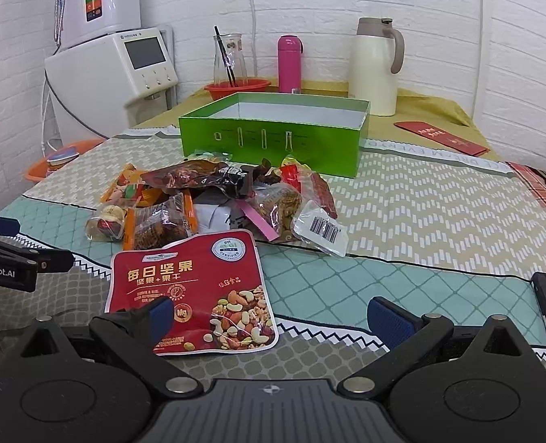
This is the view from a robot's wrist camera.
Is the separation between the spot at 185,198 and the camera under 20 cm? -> no
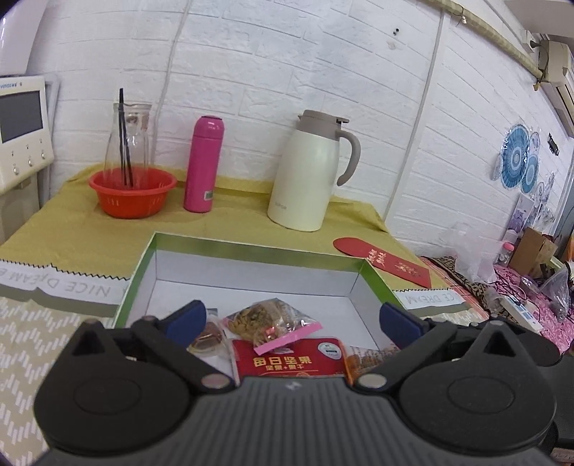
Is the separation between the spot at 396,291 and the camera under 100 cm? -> yes
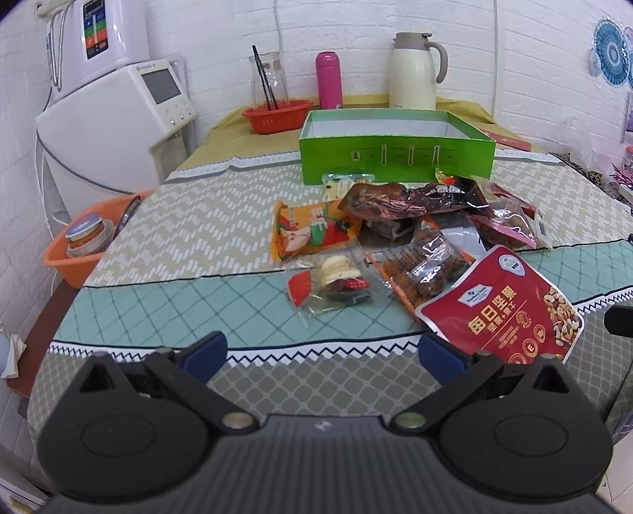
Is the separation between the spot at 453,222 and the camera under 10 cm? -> no
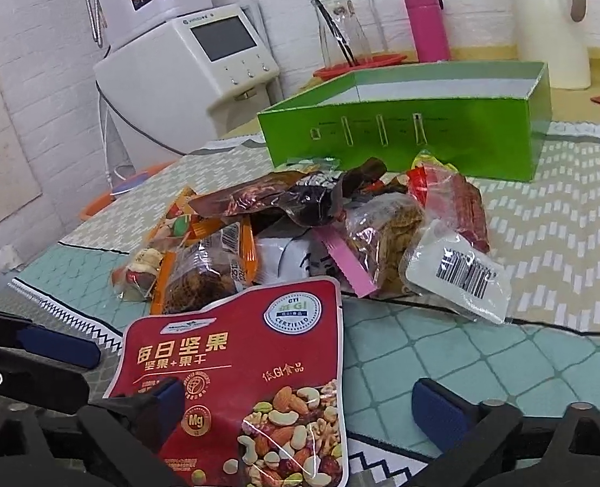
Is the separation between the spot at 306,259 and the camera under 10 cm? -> no
